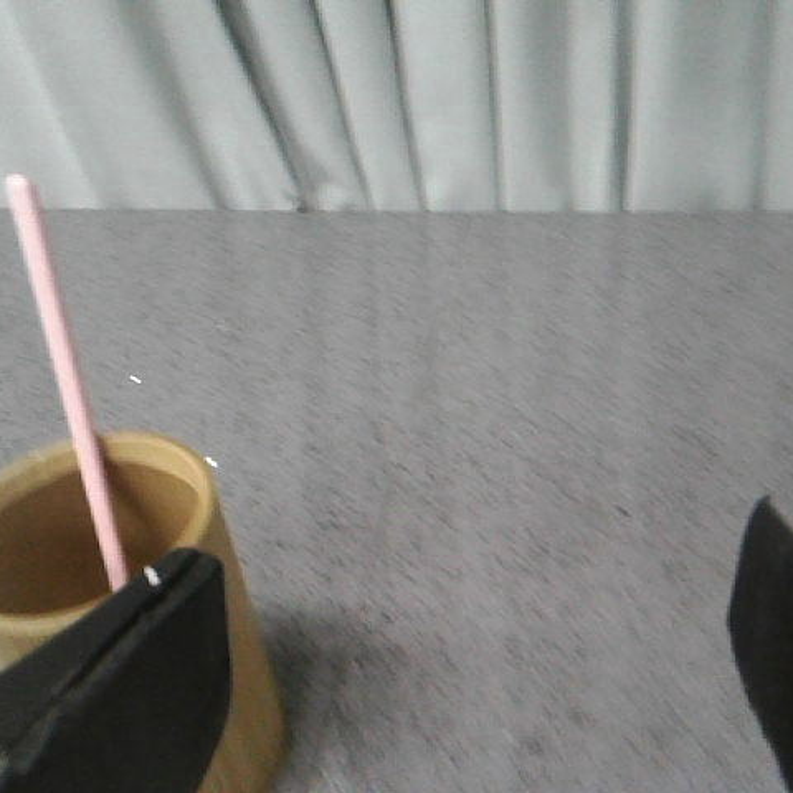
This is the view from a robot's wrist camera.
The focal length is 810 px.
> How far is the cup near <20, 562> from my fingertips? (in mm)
That's about 219 millimeters.
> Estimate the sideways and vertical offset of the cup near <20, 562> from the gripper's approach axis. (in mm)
Move the gripper 150 millimeters to the left and 83 millimeters down.
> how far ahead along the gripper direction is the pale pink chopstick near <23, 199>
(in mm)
Something like 171 millimeters.
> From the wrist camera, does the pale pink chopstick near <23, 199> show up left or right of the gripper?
The answer is left.
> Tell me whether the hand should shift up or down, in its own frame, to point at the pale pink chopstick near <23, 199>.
The gripper should go up.
